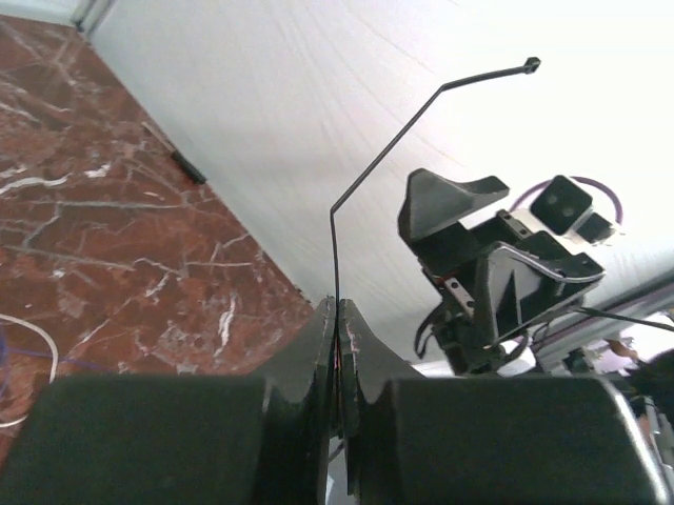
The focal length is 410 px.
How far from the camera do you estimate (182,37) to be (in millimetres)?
739

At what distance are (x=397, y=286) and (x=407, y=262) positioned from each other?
0.056 m

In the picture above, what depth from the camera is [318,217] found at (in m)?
0.799

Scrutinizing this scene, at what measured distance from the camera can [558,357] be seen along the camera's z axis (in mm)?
802

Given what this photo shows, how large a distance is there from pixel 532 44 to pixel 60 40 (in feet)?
2.445

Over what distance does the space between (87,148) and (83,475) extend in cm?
66.9

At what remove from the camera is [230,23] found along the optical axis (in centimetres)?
70.9

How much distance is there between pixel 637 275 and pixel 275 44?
73.6 centimetres

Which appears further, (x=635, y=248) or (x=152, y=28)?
(x=152, y=28)

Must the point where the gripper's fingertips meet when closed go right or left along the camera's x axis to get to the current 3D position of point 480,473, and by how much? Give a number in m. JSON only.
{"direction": "right", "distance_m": 0.016}

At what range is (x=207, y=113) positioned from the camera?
777 millimetres

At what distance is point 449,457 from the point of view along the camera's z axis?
30 millimetres

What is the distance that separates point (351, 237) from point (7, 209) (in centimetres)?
52.3

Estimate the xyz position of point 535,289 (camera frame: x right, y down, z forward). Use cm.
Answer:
(13.8, 2.5, 28.6)

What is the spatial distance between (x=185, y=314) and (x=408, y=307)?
17.25 inches

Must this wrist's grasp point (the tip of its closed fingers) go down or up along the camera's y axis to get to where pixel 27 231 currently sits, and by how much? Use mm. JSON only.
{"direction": "up", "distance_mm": 42}

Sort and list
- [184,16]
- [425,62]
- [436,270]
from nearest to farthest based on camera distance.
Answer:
[436,270], [425,62], [184,16]

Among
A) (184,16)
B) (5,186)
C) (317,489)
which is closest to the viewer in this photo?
(317,489)

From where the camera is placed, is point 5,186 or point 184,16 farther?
point 184,16

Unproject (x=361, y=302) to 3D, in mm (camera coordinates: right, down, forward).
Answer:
(48, 99, 845)

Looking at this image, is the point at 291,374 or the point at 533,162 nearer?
the point at 291,374

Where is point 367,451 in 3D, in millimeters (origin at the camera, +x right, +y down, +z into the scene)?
(4, 26, 54)

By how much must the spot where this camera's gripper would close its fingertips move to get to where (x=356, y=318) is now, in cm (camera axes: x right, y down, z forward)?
(1.2, 0.1, -2.9)

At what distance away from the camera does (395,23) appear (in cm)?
64.3

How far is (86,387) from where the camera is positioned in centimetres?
3.3

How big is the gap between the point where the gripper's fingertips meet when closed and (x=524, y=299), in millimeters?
193

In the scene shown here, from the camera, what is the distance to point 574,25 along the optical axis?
58.5cm
